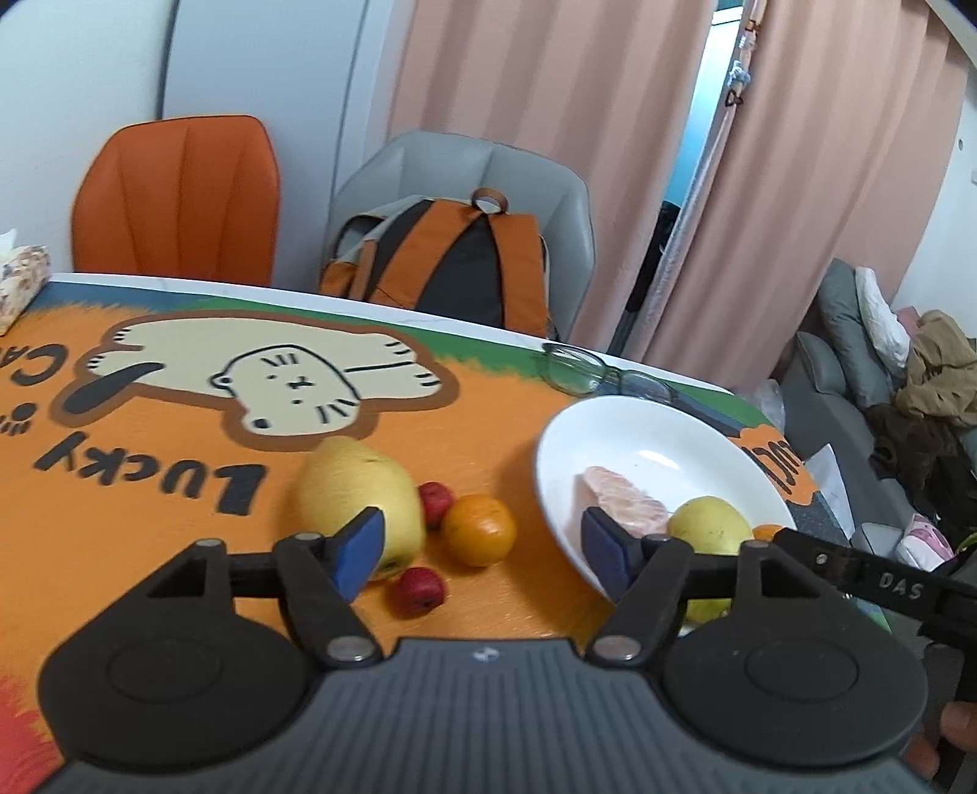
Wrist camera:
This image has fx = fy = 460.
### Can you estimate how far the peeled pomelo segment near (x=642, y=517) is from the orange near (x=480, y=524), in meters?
0.090 m

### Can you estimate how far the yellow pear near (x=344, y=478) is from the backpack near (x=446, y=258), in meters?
0.527 m

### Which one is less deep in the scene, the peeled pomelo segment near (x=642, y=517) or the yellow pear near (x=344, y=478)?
The yellow pear

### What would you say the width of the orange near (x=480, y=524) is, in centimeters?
3.8 cm

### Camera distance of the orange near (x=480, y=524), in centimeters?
22.9 cm

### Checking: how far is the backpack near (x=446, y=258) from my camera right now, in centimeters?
65.9 cm

